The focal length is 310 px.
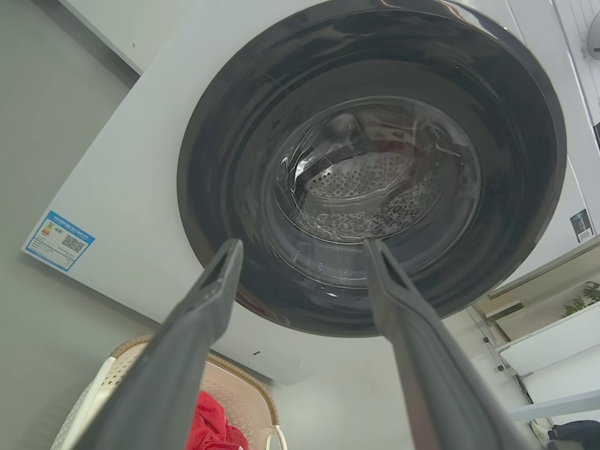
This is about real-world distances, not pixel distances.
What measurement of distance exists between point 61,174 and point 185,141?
1.487 ft

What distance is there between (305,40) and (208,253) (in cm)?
27.4

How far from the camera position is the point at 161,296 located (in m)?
0.511

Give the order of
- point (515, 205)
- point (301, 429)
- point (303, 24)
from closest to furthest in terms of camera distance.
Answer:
point (303, 24) < point (515, 205) < point (301, 429)

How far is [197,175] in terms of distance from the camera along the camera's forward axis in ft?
1.170

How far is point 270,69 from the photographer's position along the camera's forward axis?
29.7 cm

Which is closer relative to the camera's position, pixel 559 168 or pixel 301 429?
pixel 559 168

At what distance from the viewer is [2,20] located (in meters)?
0.722

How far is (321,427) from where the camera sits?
0.757 m

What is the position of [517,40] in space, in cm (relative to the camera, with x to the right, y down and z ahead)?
(20.1, -17.0, 27.8)

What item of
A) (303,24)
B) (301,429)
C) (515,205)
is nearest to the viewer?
(303,24)

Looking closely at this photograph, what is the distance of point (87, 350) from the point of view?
462 millimetres

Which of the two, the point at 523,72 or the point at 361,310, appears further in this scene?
the point at 361,310

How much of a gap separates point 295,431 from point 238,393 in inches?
11.57

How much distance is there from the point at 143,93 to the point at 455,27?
0.314 metres

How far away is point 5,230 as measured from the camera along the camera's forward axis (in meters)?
0.472

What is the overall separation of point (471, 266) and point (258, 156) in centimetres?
34.9

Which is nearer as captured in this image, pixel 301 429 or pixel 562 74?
pixel 562 74

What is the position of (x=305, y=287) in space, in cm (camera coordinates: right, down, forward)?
(1.0, 9.9, 47.3)

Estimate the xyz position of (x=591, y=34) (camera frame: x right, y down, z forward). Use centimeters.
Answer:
(29.1, -19.2, 29.3)

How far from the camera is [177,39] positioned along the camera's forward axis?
302 mm

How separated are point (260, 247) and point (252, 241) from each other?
0.017m

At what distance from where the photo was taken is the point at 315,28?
27.3 cm
